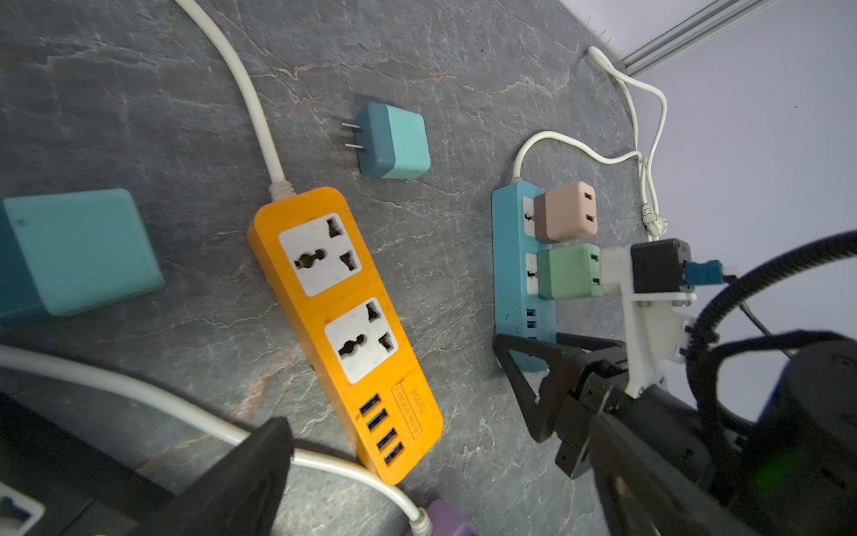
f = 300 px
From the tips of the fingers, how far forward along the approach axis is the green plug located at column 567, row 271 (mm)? 159 mm
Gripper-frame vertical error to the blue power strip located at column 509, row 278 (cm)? 4.3 cm down
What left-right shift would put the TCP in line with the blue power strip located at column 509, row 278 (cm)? 7.1 cm to the right
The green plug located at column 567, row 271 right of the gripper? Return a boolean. true
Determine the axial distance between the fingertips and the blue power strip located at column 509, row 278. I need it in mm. 172 mm
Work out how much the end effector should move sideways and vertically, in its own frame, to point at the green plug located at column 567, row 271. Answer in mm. 114 mm to the right and 30 mm down
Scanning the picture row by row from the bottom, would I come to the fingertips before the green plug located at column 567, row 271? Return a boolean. true
